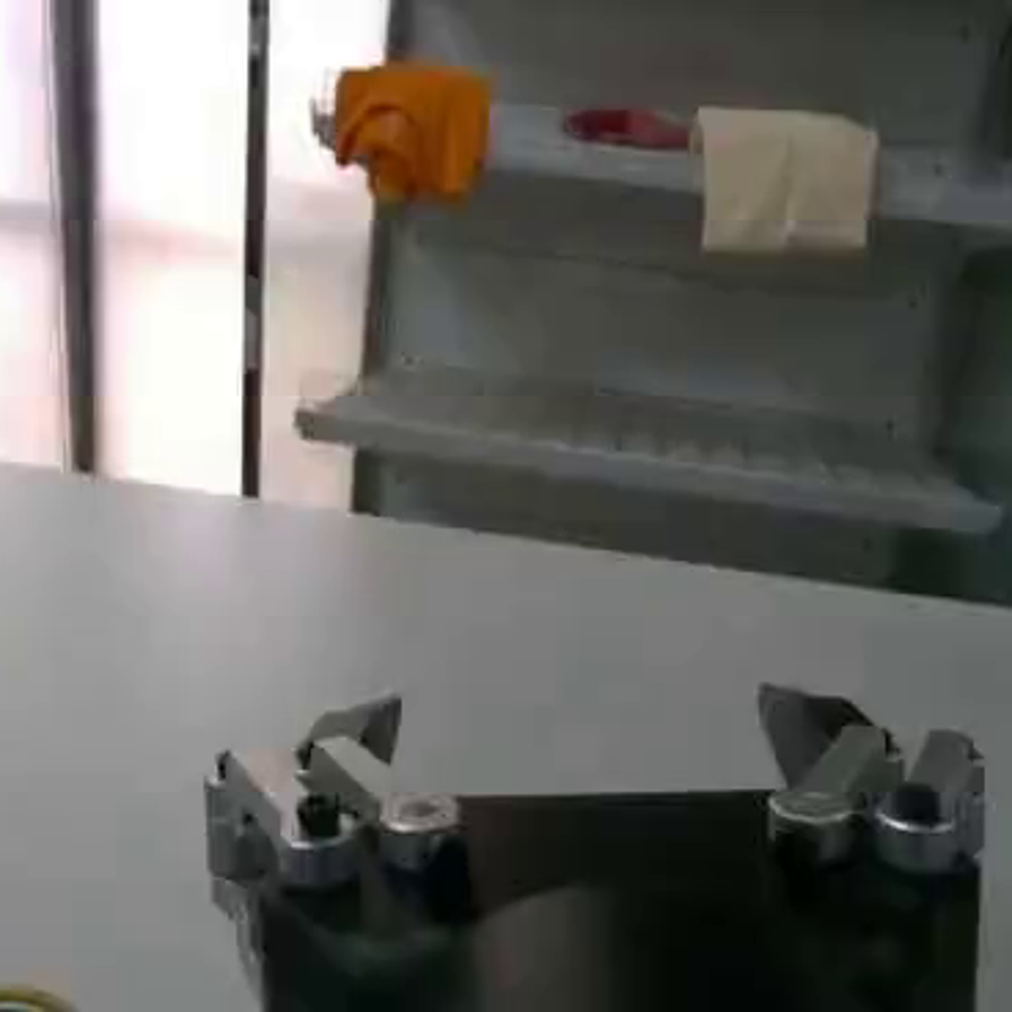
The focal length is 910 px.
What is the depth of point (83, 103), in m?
1.705
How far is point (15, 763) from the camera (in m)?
0.333
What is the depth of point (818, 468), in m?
1.207
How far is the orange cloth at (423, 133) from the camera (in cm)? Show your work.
Actual size: about 18.3 cm
Endpoints: (336, 133), (488, 133)
Apparent size = 488 - 336 = 152 px
Distance = focal length * actual size / apparent size = 910 * 18.3 / 152 = 109.6 cm
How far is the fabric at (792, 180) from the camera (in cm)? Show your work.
Actual size: about 19.3 cm
Endpoints: (705, 180), (875, 180)
Apparent size = 875 - 705 = 170 px
Distance = focal length * actual size / apparent size = 910 * 19.3 / 170 = 103.3 cm
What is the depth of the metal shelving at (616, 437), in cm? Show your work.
Actual size: about 85.7 cm
Endpoints: (336, 398), (962, 487)
Apparent size = sqrt((962 - 336)^2 + (487 - 398)^2) = 632 px
Distance = focal length * actual size / apparent size = 910 * 85.7 / 632 = 123.4 cm
